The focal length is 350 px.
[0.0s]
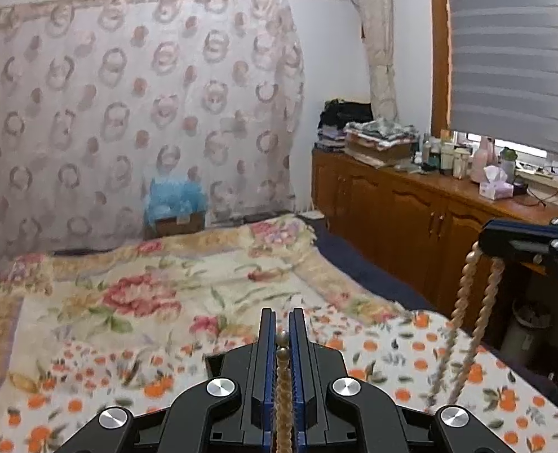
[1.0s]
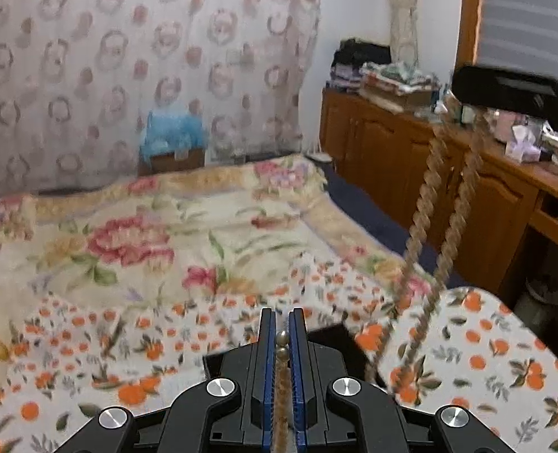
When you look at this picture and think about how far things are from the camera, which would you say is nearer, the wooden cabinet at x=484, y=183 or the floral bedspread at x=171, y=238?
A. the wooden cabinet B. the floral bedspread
B
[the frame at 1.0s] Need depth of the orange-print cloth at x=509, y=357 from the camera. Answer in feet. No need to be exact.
1 foot
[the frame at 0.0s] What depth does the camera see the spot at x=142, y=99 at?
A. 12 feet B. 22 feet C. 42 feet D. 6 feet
D
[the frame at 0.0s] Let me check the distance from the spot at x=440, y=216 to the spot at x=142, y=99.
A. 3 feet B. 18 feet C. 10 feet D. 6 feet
D
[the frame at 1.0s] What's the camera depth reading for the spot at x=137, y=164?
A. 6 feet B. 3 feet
A
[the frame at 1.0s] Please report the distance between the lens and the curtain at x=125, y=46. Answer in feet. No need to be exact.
5 feet
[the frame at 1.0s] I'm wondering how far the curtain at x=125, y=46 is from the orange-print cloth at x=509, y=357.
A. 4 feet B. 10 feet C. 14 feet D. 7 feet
D
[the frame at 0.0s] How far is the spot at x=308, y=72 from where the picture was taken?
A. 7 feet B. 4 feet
A
